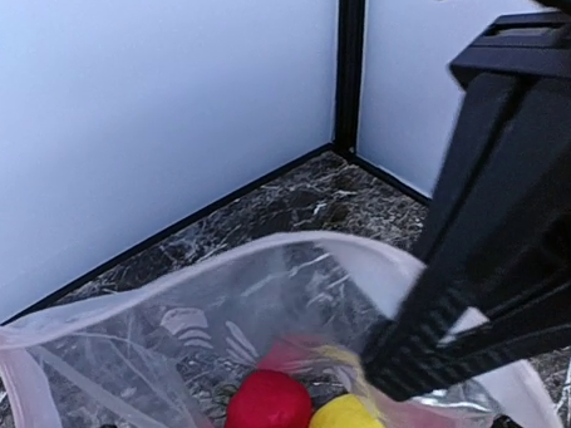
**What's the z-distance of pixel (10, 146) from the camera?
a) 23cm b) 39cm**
b) 39cm

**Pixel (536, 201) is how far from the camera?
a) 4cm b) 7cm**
b) 7cm

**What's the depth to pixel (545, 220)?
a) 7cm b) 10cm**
a) 7cm

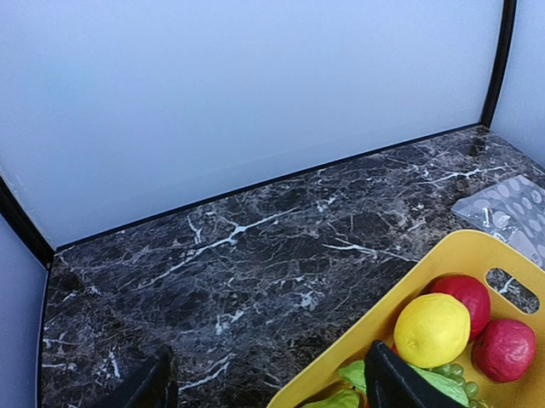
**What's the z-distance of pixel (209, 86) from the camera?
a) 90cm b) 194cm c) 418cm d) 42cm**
d) 42cm

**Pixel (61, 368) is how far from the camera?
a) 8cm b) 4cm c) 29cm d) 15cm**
c) 29cm

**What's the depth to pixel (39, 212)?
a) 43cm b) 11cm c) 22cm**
a) 43cm

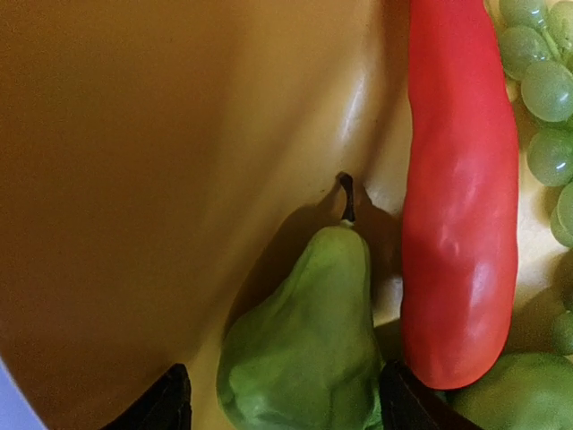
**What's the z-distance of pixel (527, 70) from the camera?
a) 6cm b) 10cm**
a) 6cm

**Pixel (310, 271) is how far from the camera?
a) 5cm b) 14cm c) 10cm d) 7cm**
c) 10cm

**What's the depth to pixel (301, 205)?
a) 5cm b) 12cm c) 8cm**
b) 12cm

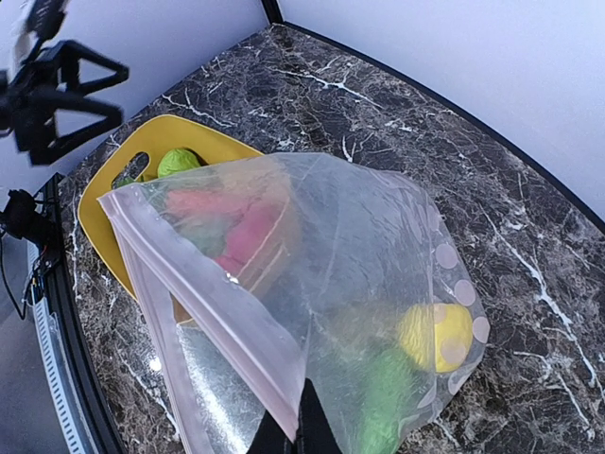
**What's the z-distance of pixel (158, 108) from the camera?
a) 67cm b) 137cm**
a) 67cm

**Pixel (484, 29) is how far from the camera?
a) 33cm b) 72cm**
a) 33cm

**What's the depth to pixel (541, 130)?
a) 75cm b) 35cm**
b) 35cm

